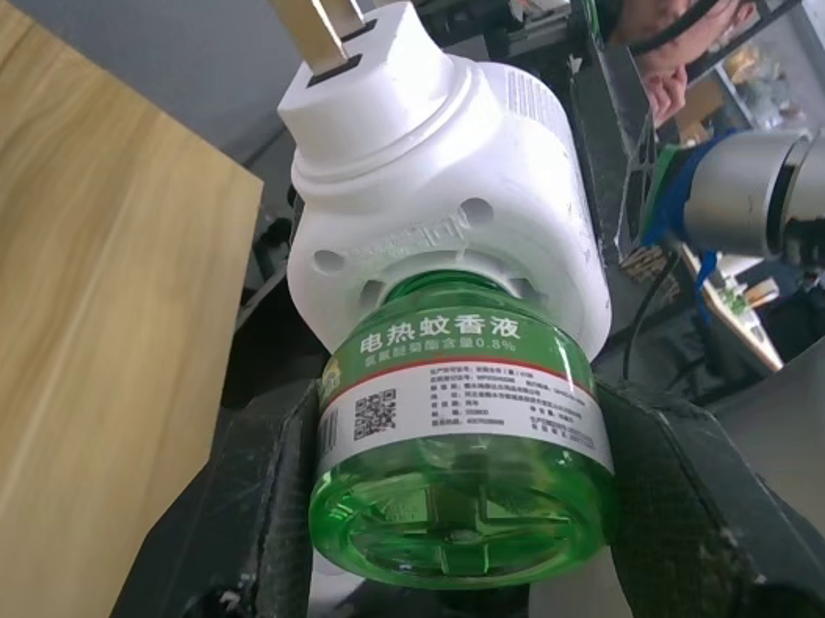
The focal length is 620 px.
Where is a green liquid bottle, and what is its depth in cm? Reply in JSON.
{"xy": [464, 446], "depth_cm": 7.1}
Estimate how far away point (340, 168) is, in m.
0.096
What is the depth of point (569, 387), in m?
0.078
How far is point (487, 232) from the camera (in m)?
0.097
